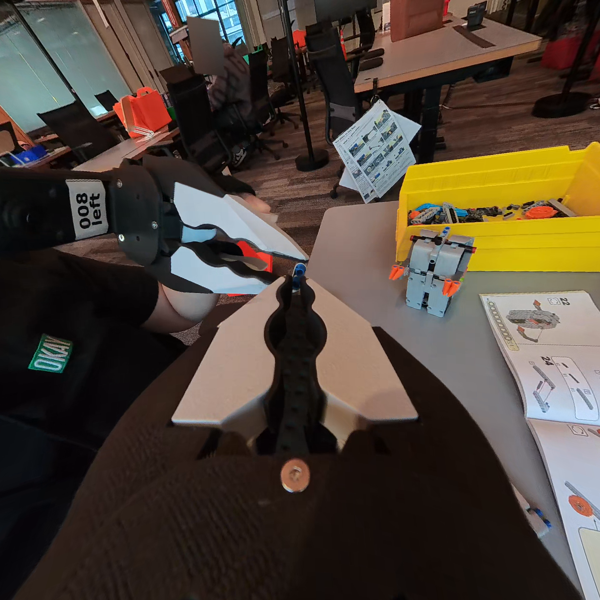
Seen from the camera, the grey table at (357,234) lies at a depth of 0.57 m.
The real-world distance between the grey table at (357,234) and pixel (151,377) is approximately 0.47 m.
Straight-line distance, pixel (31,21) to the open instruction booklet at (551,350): 7.71 m.
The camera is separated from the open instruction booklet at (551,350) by 0.30 m.
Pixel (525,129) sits 2.15 m from the camera.
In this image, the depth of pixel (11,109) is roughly 3.89 m.
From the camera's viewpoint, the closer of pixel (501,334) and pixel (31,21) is pixel (501,334).
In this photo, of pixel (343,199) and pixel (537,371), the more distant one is pixel (343,199).
